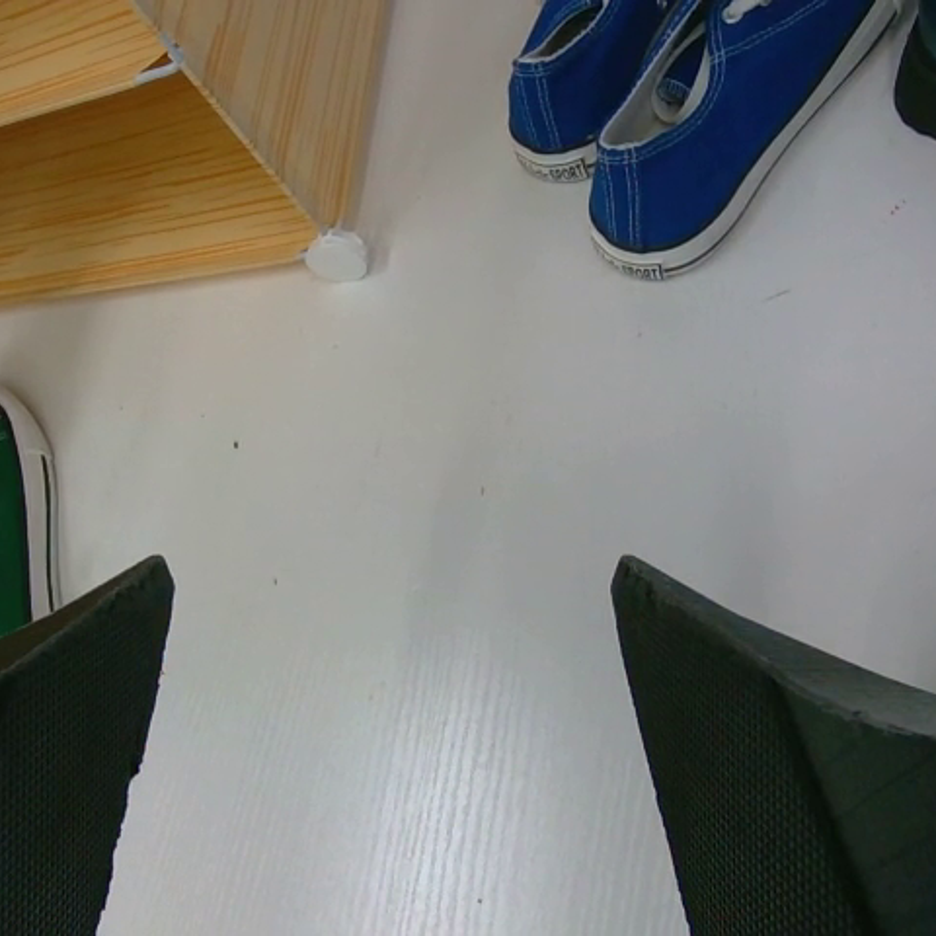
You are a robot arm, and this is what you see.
The real width of the white round corner connector is roughly 36 mm.
Of the blue sneaker at (677,180) and the white round corner connector, the one with the larger depth is the white round corner connector.
